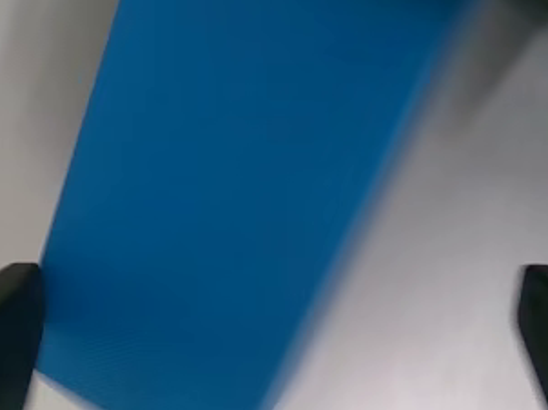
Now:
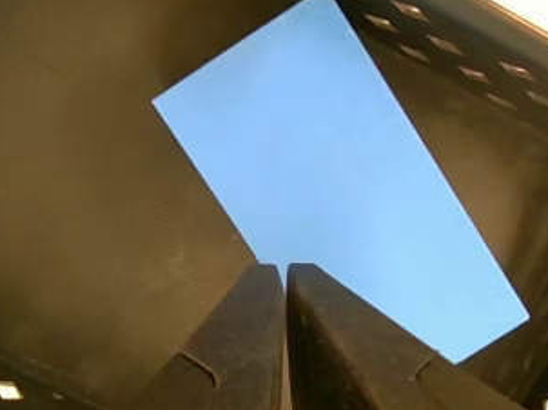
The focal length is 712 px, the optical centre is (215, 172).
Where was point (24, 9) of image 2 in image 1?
out of view
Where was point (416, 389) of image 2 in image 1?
on the gripper
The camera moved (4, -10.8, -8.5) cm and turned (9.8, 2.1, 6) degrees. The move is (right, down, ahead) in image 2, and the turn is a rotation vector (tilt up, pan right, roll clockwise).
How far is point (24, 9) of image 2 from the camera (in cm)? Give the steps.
Same point in image 1: out of view, so can't triangulate
Depth by eye ~ 20.3 cm
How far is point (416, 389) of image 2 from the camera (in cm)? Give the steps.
Same point in image 1: it moves with the camera, so can't triangulate
Depth by eye ~ 6.6 cm
